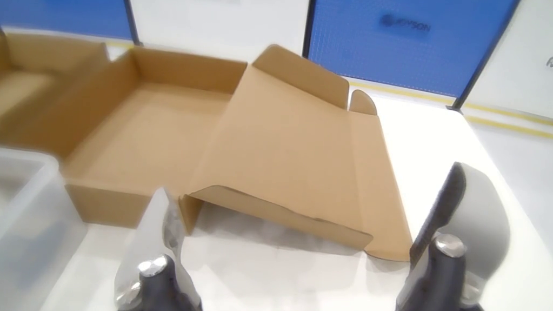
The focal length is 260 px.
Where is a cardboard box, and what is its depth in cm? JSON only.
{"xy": [268, 139], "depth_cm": 34.9}
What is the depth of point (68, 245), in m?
0.250
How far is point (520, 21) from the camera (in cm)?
199.4
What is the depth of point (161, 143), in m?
0.384
